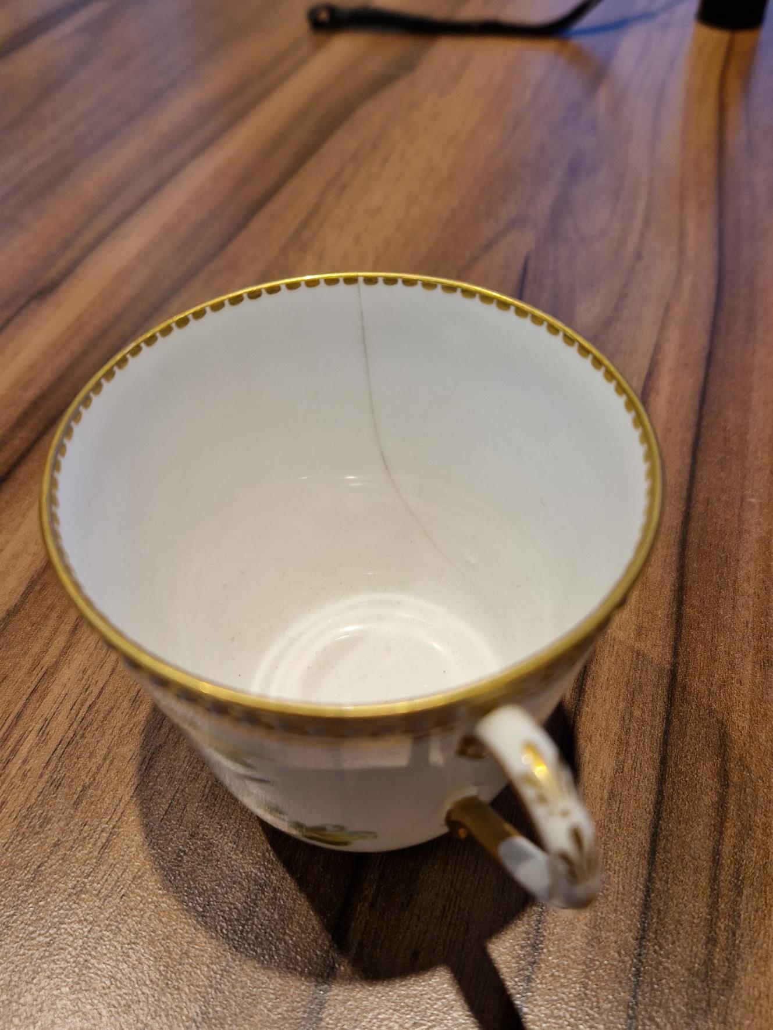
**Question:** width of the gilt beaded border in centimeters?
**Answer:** 8.3

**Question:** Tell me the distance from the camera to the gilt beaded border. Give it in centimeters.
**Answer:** 15.5

